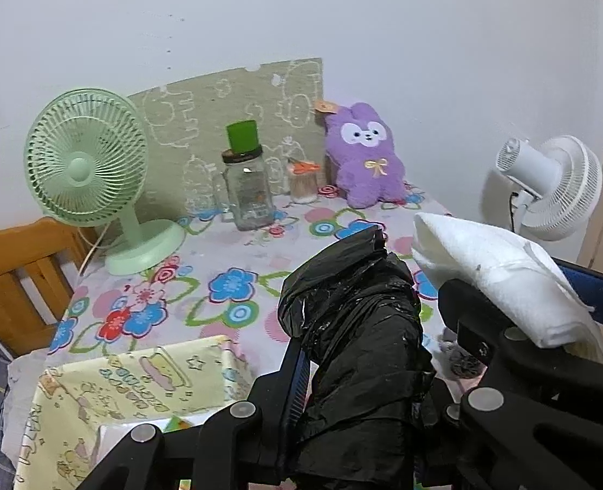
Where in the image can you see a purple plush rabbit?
(368, 165)

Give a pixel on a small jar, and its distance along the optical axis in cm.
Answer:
(303, 184), 64.6 cm

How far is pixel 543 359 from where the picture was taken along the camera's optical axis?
5.6cm

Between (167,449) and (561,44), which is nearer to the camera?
(167,449)

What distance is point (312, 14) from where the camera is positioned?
552 millimetres

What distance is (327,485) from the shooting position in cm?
5.8

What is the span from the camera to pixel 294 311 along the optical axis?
0.375ft

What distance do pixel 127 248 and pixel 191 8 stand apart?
472 mm

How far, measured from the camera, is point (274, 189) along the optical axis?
724mm

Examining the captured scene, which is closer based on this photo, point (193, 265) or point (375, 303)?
point (375, 303)

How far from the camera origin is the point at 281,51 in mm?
583

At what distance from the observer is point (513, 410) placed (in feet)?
0.15

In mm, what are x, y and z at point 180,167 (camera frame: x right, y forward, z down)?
(-256, 655, -161)

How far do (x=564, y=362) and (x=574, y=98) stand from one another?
1.18 m

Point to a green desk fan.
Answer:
[89, 175]

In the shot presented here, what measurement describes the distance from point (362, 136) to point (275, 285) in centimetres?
33.7

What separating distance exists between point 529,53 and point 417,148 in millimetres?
464

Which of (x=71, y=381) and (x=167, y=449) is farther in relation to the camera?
(x=71, y=381)

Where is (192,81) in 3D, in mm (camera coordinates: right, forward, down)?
(-223, 577, -319)

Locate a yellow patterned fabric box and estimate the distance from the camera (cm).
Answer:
(138,392), 25.0 cm

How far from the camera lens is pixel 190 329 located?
0.40 metres

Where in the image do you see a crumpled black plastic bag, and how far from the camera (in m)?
(360, 360), 0.078 m
